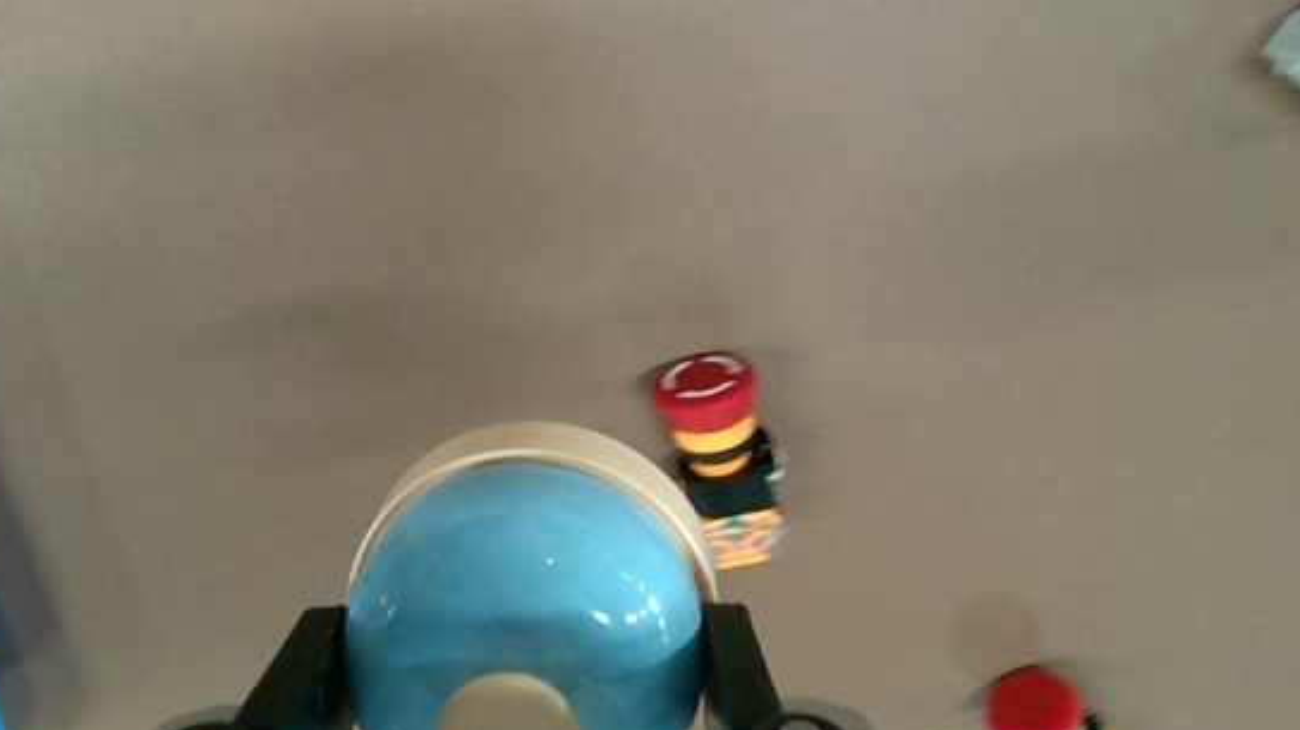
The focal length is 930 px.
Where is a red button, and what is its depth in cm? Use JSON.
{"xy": [705, 393], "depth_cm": 32.8}
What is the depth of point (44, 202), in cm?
33.6
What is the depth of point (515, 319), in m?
0.348
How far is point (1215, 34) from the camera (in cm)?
30.7
